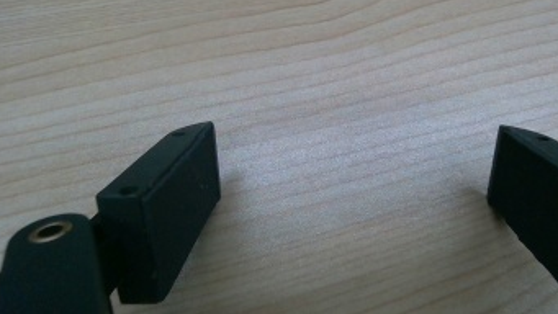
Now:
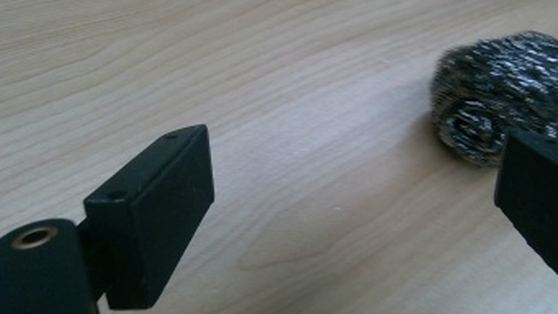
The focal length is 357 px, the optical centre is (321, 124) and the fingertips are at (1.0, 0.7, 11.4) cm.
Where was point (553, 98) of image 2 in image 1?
out of view
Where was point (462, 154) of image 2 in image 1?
out of view
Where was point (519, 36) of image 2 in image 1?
out of view
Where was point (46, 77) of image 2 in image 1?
[273, 17]
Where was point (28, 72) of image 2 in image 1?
[254, 8]
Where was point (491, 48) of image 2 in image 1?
out of view
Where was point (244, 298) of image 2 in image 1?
out of view
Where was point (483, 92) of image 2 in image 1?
out of view
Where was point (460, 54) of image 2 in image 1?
out of view
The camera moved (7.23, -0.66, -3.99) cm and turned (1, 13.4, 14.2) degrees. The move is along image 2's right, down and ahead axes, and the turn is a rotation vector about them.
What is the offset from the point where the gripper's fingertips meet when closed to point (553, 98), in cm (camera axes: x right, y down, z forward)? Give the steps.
In image 1: out of view, so can't triangulate
Depth ~ 12.8 cm
Right of the camera = (x - centre x) * depth / focal length = (553 - 321) * 12.8 / 357 = 8.3 cm
Down from the camera = (y - centre y) * depth / focal length = (98 - 124) * 12.8 / 357 = -0.9 cm
Offset = (right, down, depth) - fingertips = (8.3, -0.9, 12.8) - (1.0, 0.7, 11.4) = (7.3, -1.6, 1.4) cm
If I closed now, would that point be between the fingertips? no
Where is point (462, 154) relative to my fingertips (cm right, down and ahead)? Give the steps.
In image 1: out of view, so can't triangulate
Depth ~ 14.9 cm
Right of the camera = (x - centre x) * depth / focal length = (462 - 321) * 14.9 / 357 = 5.9 cm
Down from the camera = (y - centre y) * depth / focal length = (154 - 124) * 14.9 / 357 = 1.3 cm
Offset = (right, down, depth) - fingertips = (5.9, 1.3, 14.9) - (1.0, 0.7, 11.4) = (4.9, 0.6, 3.5) cm
If I closed now, would that point be between the fingertips? no
